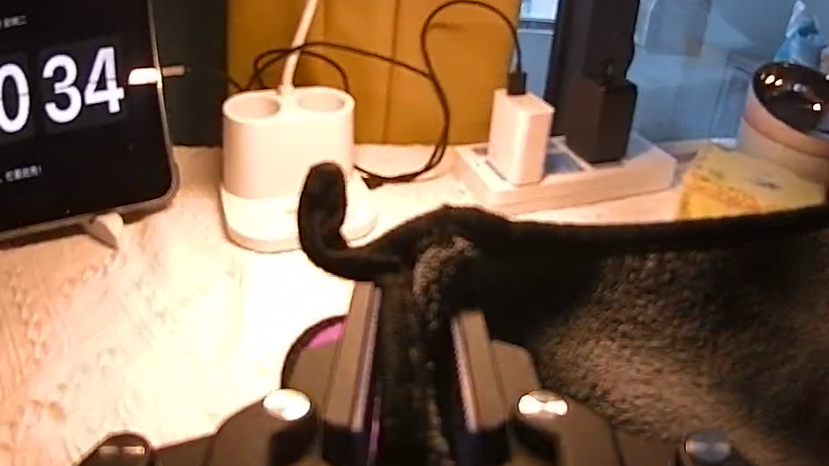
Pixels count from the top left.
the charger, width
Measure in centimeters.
That'd be about 4.4 cm.
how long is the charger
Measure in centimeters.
Maybe 6.8 cm.
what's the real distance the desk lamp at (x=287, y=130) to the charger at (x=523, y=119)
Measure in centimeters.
Estimated: 15.9 cm.
